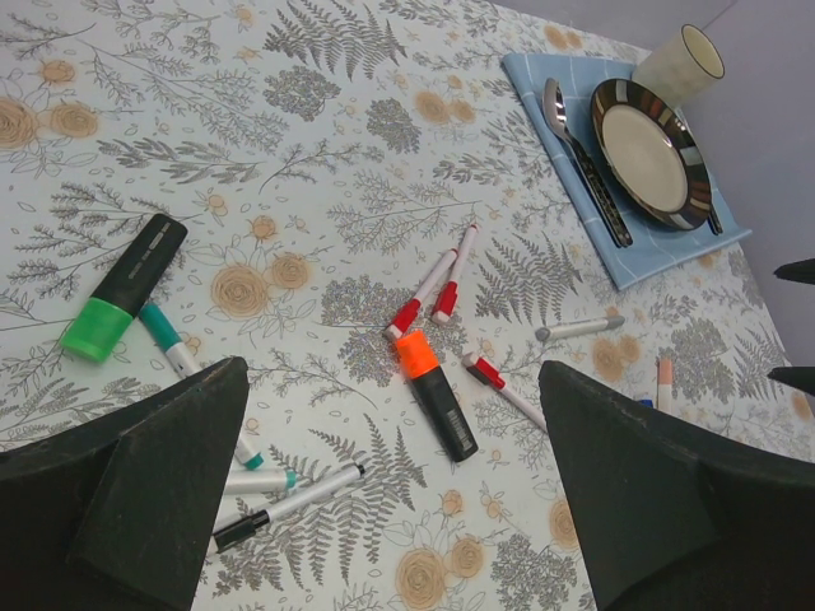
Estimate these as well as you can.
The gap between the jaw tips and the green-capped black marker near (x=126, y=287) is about 23 cm.
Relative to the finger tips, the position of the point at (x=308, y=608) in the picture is lower.
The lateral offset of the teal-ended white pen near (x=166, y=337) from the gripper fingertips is 14 cm left.
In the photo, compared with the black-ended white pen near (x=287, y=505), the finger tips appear higher.
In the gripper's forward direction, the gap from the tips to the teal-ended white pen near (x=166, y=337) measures 10 cm.
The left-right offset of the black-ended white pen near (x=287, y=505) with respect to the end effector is 7 cm left.
